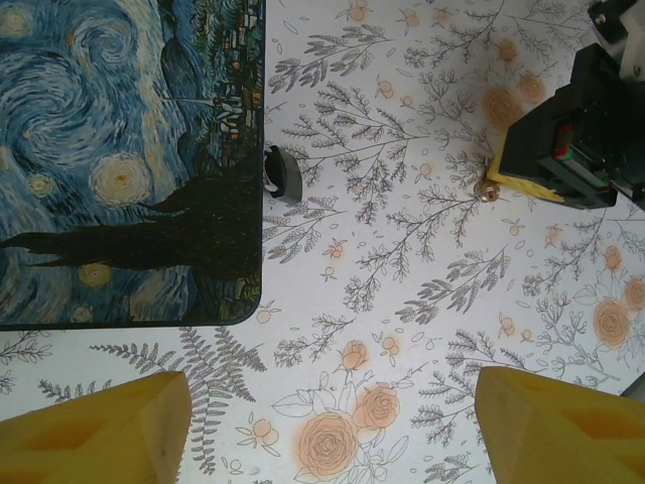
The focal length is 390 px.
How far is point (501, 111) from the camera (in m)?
0.326
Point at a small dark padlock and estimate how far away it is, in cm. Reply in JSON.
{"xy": [282, 173], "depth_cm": 23.2}
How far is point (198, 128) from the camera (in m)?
0.175
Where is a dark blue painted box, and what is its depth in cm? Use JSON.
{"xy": [121, 151], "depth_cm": 16.4}
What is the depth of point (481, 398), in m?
0.093
